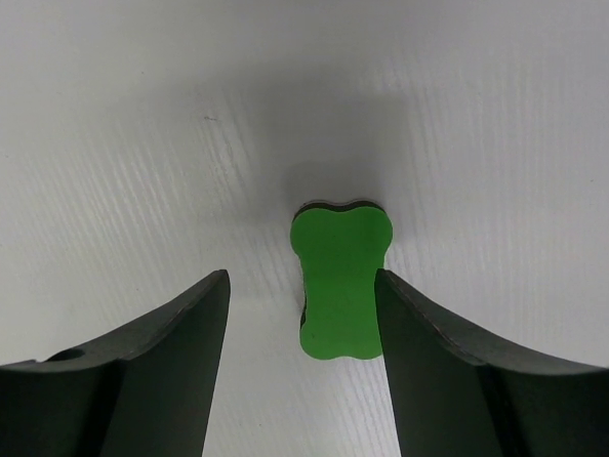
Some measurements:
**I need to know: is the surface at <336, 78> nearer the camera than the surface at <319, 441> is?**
yes

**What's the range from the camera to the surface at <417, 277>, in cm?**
It's roughly 18.1 cm from the lens.

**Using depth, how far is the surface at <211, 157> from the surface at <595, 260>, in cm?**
I'd say 17.1 cm.

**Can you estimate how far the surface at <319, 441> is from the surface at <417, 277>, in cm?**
I get 11.2 cm.

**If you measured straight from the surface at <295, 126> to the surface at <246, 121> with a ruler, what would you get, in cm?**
2.0 cm or so.

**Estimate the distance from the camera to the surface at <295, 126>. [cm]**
Looks like 16.1 cm.

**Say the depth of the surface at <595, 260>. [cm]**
It's 17.3 cm away.

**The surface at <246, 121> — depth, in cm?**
The surface at <246, 121> sits about 16.1 cm away.

